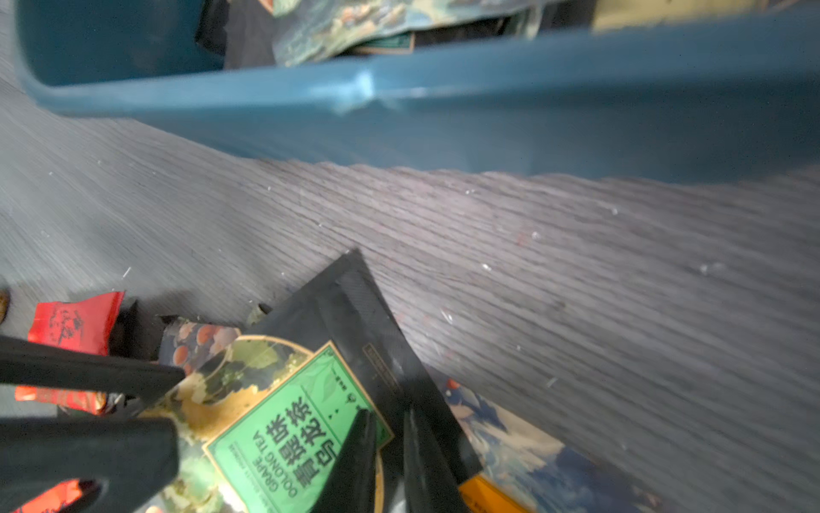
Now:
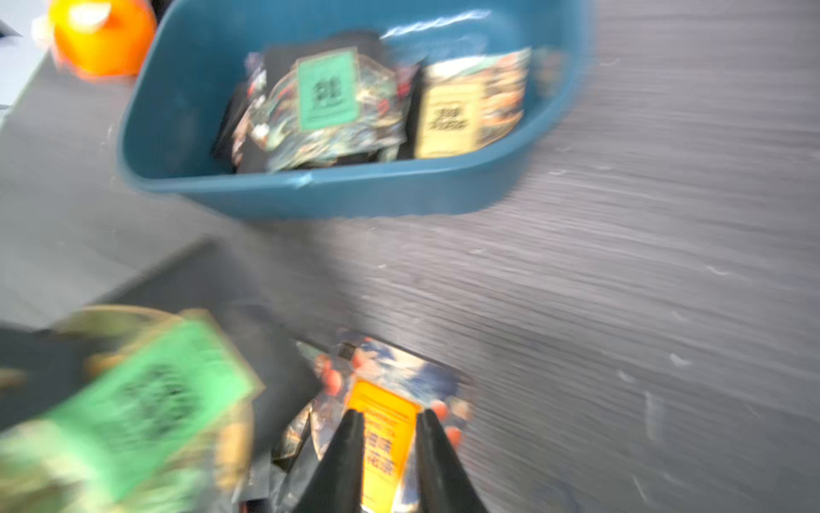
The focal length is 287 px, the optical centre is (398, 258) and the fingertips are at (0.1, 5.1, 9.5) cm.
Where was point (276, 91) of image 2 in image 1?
out of view
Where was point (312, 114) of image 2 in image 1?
out of view
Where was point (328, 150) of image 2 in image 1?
[402, 17]
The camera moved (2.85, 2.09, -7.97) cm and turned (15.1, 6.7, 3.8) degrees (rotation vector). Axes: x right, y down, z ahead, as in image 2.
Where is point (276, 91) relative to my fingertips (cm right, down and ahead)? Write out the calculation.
Match in image 1: out of view, so can't triangulate
Depth ≈ 16.5 cm
Right of the camera ≈ -7.0 cm
Down from the camera ≈ -8.9 cm
Offset = (right, down, depth) - fingertips = (-7.0, -8.9, 16.5) - (0.1, 5.1, 9.5) = (-7.1, -14.0, 7.0) cm
Between the fingers? no
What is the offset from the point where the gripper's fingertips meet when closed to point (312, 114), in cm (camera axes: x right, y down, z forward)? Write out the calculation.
Match in image 1: out of view, so can't triangulate
Depth ≈ 15.4 cm
Right of the camera ≈ -4.6 cm
Down from the camera ≈ -7.2 cm
Offset = (right, down, depth) - fingertips = (-4.6, -7.2, 15.4) - (0.1, 5.1, 9.5) = (-4.7, -12.3, 5.9) cm
Between the fingers? no
